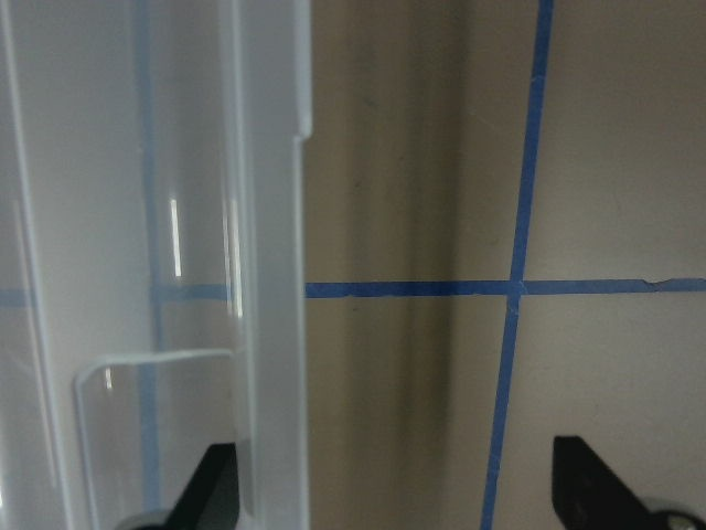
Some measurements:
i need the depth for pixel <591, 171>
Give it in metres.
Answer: 0.345 metres
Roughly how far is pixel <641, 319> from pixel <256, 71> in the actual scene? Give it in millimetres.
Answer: 320 millimetres
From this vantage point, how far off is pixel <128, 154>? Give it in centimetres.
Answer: 28.1 centimetres
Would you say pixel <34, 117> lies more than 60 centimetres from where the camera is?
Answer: no
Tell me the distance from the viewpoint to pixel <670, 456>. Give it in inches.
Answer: 16.4 inches
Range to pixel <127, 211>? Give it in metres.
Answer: 0.287 metres
